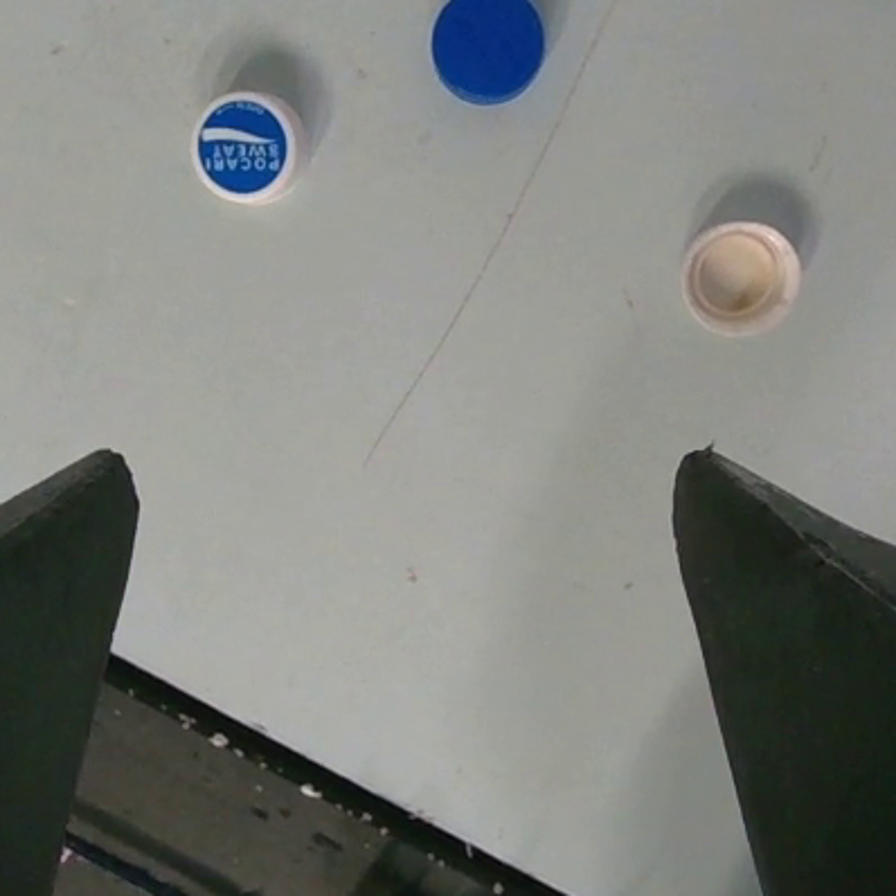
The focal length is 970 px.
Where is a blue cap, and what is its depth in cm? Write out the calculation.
Pixel: (485, 46)
Edges: (433, 45), (543, 45)
Size in pixels = 543 - 433 = 110 px
Actual size ≈ 2.9 cm
Distance from the camera = focal length · actual size / size in pixels = 970 · 2.9 / 110 = 25.6 cm
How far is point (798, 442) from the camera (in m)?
0.27
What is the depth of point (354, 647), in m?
0.30
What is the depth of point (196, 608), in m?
0.30
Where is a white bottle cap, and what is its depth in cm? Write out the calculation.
Pixel: (744, 260)
Edges: (683, 280), (800, 280)
Size in pixels = 800 - 683 = 117 px
Actual size ≈ 3.0 cm
Distance from the camera = focal length · actual size / size in pixels = 970 · 3.0 / 117 = 24.9 cm
